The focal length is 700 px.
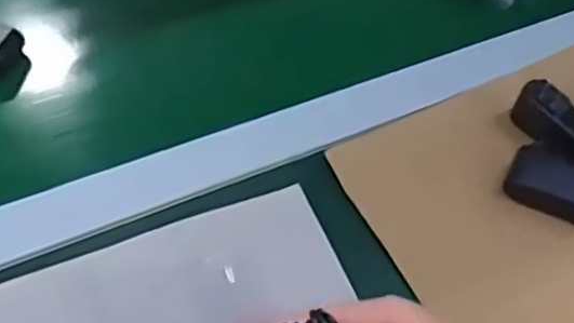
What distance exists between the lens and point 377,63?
80.5 centimetres

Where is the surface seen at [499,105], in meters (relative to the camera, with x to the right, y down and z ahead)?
(0.189, -0.050, 0.604)

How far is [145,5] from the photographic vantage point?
82.4 cm

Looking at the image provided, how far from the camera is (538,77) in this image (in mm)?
594

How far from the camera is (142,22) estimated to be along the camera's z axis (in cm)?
83.0

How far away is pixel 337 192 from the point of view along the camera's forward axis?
0.568 m

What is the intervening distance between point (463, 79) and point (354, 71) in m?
0.185

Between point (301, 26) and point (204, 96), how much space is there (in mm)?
142

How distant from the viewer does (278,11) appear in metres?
0.786

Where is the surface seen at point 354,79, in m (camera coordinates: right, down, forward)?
(0.079, -0.097, 0.813)

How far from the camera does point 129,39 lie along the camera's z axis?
0.842m

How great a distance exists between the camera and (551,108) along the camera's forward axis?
570mm

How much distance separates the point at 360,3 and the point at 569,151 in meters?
0.306

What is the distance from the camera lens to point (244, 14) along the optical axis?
31.18 inches

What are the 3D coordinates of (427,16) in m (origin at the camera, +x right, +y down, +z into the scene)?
(0.160, -0.165, 0.774)
